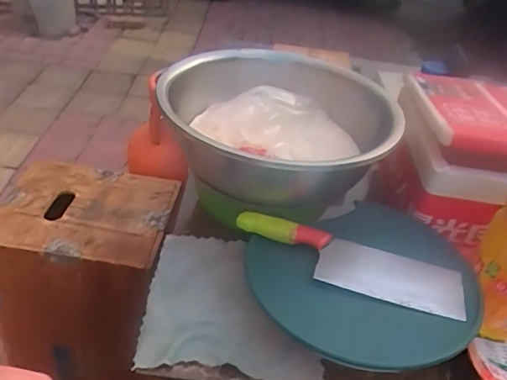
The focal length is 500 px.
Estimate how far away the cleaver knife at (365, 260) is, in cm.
64.6
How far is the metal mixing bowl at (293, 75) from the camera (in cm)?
78.6
